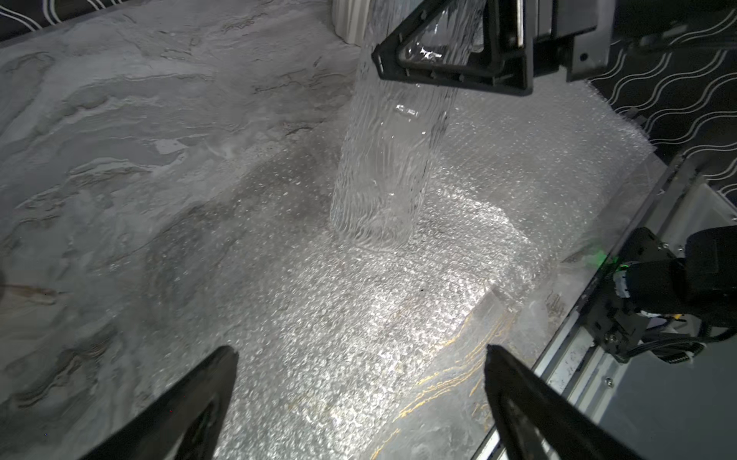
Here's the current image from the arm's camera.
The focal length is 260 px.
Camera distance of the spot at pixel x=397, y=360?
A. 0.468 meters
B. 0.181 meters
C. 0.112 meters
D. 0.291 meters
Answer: D
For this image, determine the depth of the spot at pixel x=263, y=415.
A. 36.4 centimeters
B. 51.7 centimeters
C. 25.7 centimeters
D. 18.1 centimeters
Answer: C
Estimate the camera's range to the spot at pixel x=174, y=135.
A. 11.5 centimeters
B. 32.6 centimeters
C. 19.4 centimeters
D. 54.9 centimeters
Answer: B
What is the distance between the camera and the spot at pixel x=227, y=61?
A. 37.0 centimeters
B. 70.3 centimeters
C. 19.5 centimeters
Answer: A
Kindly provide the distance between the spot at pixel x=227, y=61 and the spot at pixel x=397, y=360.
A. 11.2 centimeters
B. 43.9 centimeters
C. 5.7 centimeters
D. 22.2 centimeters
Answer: B
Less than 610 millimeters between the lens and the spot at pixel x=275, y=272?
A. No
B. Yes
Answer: B
